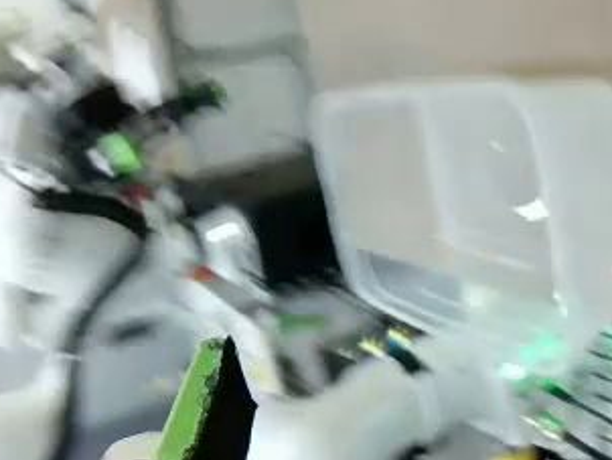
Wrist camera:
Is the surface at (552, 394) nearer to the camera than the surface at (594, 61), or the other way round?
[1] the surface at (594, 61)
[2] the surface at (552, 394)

1

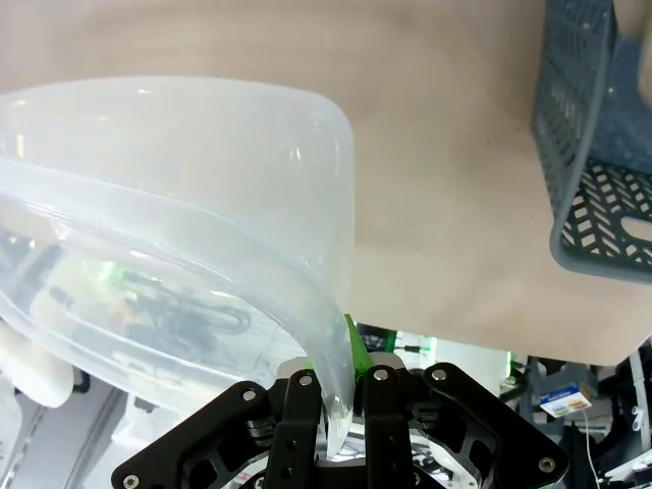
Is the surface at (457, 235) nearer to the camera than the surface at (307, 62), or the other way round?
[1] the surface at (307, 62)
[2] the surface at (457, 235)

1

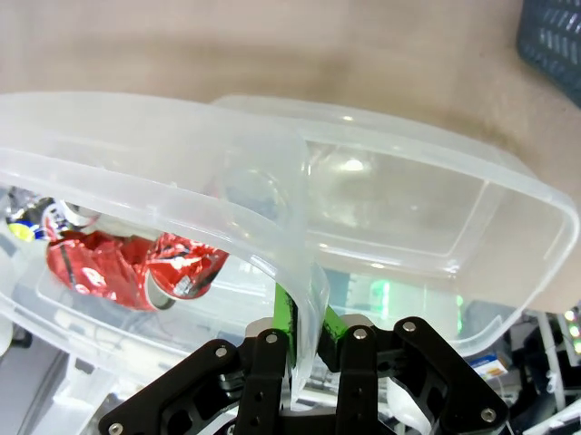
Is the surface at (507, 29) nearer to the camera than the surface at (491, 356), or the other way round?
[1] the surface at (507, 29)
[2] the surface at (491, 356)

1

